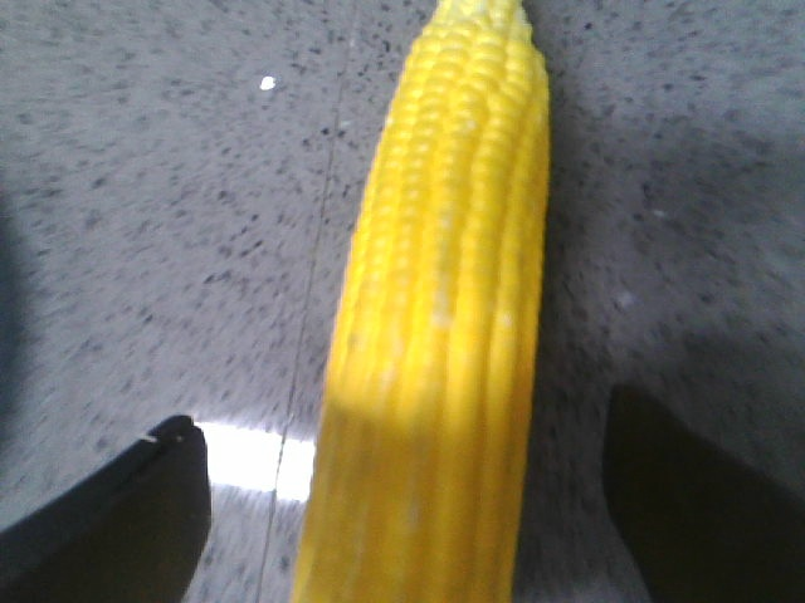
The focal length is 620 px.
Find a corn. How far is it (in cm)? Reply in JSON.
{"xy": [411, 521], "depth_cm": 12.2}
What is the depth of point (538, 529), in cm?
16.7
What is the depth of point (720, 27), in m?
0.176
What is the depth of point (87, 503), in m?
0.083
